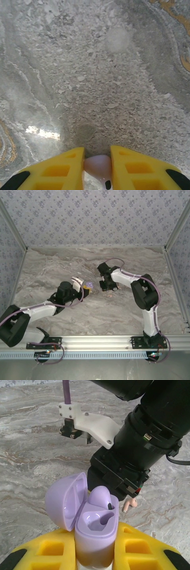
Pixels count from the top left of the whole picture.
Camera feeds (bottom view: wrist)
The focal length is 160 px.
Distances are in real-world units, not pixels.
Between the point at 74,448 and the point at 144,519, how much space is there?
19.2 centimetres

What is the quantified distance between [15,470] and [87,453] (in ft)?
0.459

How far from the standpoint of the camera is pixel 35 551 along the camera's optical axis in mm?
60

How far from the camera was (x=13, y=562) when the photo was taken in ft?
0.177

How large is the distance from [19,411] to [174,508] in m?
0.393

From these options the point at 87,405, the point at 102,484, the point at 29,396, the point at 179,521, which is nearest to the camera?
the point at 102,484

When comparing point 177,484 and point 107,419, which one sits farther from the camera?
point 177,484

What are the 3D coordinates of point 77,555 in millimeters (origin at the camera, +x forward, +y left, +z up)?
(72, 8, -38)

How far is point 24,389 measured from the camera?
434 millimetres

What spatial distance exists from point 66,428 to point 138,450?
9.3 centimetres

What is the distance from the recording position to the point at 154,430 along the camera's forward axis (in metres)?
0.143

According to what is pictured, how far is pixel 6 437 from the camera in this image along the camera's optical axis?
0.296 m

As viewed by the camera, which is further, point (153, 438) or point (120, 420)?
point (120, 420)

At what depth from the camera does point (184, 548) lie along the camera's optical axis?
0.787 ft

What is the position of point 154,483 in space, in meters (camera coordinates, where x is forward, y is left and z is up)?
(0.317, -0.120, -0.016)

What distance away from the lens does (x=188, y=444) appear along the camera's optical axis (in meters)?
0.463

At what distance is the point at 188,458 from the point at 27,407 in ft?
1.427

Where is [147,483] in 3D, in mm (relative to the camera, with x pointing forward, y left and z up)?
(313, -106, -17)

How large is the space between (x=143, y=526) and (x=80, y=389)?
1.600ft

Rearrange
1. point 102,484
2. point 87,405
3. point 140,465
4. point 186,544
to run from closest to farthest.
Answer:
point 140,465, point 102,484, point 186,544, point 87,405

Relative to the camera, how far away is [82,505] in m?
0.092

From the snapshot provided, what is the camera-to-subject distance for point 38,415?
37.0 centimetres

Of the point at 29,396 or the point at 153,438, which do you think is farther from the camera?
the point at 29,396
